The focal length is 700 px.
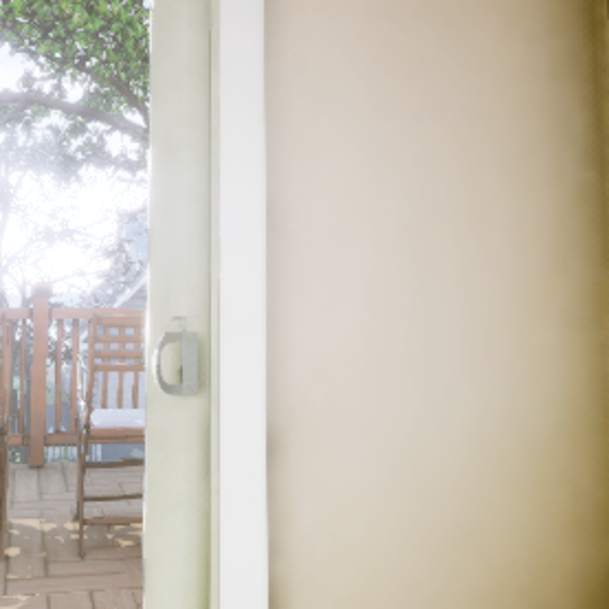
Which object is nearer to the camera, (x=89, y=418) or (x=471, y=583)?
(x=471, y=583)

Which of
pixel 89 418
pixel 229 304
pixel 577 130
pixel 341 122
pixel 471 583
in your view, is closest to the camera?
pixel 229 304

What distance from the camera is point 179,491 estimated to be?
4.74ft

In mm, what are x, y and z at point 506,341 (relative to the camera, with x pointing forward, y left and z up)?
(1742, -433, -70)

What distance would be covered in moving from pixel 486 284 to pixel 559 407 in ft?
1.07

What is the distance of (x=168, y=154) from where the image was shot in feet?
4.70

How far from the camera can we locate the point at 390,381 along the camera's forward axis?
64.2 inches

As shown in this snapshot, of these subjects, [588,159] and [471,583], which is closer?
[471,583]

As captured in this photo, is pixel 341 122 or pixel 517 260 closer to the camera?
pixel 341 122

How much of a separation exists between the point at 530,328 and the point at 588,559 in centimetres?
52

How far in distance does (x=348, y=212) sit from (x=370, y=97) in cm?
27

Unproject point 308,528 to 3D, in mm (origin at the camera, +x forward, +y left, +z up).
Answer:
(1558, 9, -455)

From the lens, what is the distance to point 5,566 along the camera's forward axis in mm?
2589

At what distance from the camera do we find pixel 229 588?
4.79ft

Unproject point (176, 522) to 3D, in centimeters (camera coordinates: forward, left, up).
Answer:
(144, 27, -43)

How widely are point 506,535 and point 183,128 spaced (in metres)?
1.14

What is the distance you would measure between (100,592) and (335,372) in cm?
142

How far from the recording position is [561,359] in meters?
1.80

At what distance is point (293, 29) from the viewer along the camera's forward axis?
1546 mm

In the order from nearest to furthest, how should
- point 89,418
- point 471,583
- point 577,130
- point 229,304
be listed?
point 229,304, point 471,583, point 577,130, point 89,418

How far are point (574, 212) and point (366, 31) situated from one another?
2.16ft

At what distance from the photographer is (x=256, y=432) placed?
148 cm

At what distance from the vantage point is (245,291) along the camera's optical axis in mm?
1471
